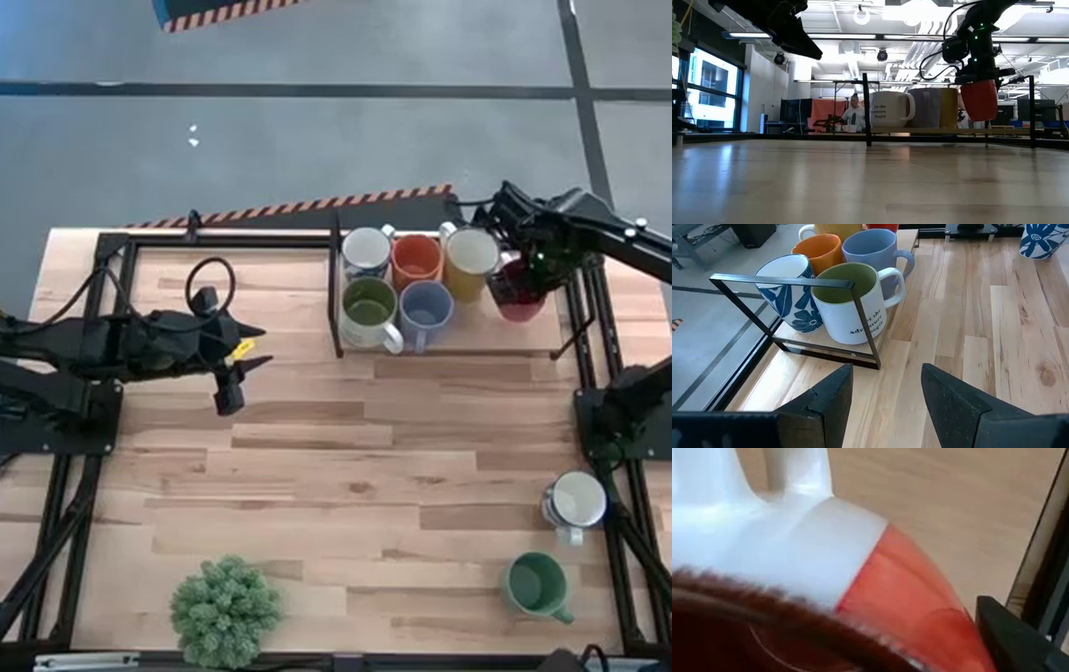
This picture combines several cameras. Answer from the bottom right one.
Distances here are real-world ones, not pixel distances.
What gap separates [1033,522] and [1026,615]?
76mm

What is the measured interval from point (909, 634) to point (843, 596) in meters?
0.010

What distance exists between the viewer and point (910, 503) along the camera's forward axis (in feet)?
0.549

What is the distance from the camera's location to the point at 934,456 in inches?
6.43

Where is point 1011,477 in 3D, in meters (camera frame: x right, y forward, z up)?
(0.060, 0.169, 0.035)

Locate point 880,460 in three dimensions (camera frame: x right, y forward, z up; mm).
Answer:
(4, 161, 39)

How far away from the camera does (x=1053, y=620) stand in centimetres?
22.3

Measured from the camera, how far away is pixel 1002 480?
16.9 cm

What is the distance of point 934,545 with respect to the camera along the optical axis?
173mm

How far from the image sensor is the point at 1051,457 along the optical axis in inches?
6.65

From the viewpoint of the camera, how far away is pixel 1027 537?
0.178 m

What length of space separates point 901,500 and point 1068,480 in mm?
108

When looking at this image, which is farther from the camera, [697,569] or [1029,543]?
[1029,543]

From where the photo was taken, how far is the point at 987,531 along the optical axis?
0.175 m

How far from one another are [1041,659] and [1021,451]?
12.1 centimetres

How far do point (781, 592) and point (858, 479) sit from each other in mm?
116

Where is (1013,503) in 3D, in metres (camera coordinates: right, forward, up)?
(0.062, 0.173, 0.025)

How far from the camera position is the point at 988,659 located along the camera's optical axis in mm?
73

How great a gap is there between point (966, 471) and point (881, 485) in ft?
0.118
